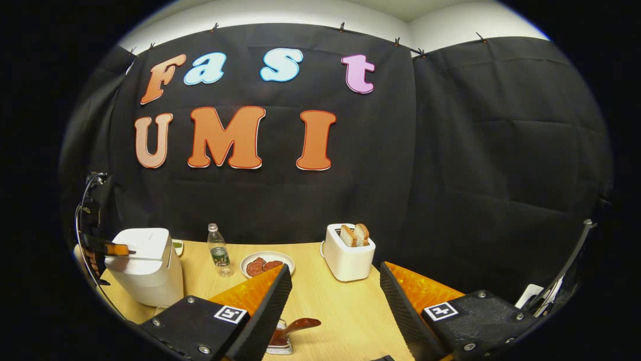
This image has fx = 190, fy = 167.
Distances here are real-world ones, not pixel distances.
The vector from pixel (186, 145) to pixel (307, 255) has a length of 0.79 m.
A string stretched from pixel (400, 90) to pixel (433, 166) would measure 0.52 m.
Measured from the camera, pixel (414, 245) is 0.85 m away.
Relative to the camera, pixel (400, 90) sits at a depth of 0.88 m.
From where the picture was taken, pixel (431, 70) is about 0.76 m away.
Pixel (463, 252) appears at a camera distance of 0.58 m.
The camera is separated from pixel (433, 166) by 0.80 m.
